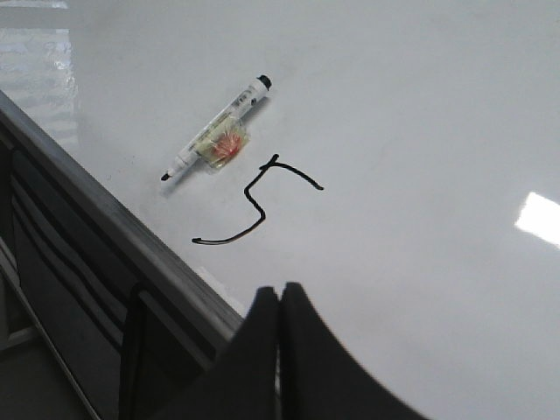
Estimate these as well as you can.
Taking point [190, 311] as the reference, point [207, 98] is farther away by 10 cm.
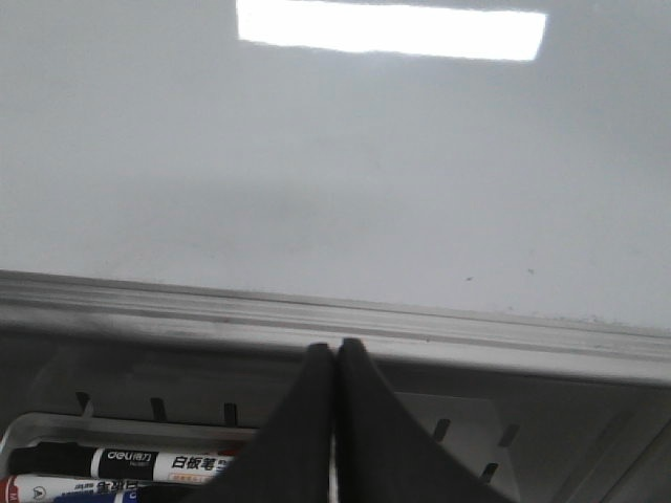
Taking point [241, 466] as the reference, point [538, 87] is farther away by 13 cm.
